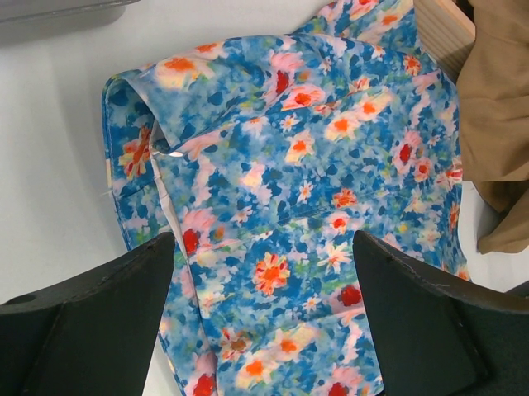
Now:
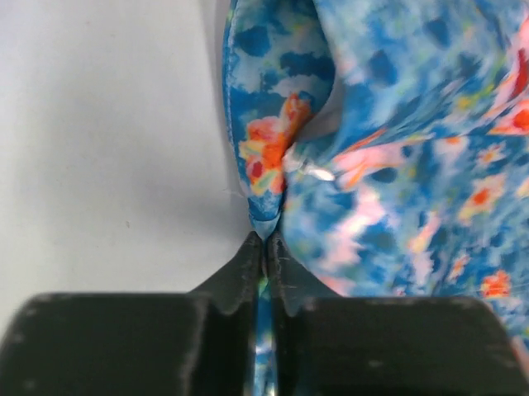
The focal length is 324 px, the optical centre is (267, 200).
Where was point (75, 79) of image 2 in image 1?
[28, 233]
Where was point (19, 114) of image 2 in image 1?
[9, 259]
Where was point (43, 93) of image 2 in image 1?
[16, 246]
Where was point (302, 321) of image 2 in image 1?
on the gripper
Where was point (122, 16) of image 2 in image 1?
[39, 197]
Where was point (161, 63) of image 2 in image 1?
[65, 208]
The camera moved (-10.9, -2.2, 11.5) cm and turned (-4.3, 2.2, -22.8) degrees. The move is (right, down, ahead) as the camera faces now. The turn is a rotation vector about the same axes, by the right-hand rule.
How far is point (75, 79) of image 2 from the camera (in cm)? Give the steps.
Match in image 1: (28, 233)
Lens distortion: small
Without the rotation = (28, 233) rotated by (4.3, -2.2, 22.8) degrees = (18, 109)
Shift in x = 18 - 75 = -57 px
Pixels from centre = 18 - 267 = -249 px
Depth = (focal length × move right - pixels from centre × move ahead) / shift = (324 × (-10.9) - (-249) × 11.5) / (-57) = (-3531.6 - (-2863.5)) / (-57) = -668.1 / (-57) = 11.7 cm
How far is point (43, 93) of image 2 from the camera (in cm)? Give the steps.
Match in image 1: (16, 246)
Lens distortion: small
Without the rotation = (16, 246) rotated by (4.3, -2.2, 22.8) degrees = (1, 117)
Shift in x = 1 - 43 = -42 px
Pixels from centre = 1 - 267 = -266 px
Depth = (focal length × move right - pixels from centre × move ahead) / shift = (324 × (-10.9) - (-266) × 11.5) / (-42) = (-3531.6 - (-3059)) / (-42) = -472.6 / (-42) = 11.3 cm
